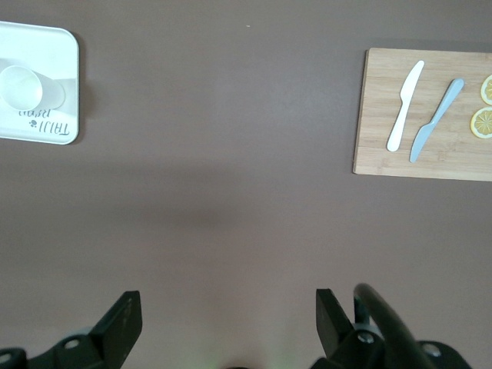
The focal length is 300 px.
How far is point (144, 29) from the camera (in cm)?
56.5
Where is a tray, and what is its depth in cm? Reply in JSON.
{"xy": [46, 131], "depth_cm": 60.2}
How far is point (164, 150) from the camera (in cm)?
60.6
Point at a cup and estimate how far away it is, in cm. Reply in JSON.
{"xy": [23, 86], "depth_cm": 55.2}
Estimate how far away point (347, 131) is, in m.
0.593
